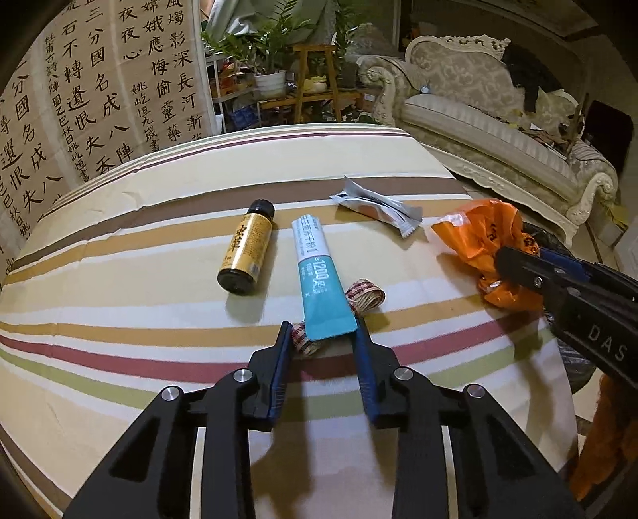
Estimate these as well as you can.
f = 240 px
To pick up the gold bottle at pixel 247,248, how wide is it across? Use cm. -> 2.3 centimetres
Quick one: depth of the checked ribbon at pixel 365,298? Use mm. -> 125 millimetres
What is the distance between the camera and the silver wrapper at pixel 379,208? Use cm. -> 17.0 centimetres
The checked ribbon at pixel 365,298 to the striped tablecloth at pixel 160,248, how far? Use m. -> 0.164 metres
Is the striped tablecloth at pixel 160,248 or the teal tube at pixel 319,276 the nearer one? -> The teal tube
